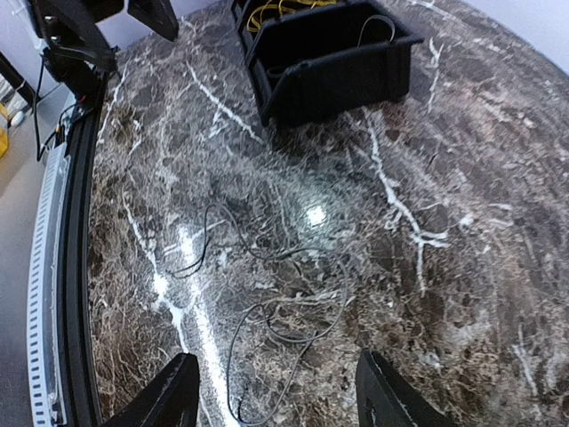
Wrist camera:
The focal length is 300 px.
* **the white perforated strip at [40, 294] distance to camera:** 30 cm.
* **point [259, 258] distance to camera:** 26 cm.
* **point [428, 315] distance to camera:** 20 cm.
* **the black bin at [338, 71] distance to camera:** 26 cm.
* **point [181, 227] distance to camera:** 30 cm.
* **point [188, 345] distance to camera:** 24 cm.
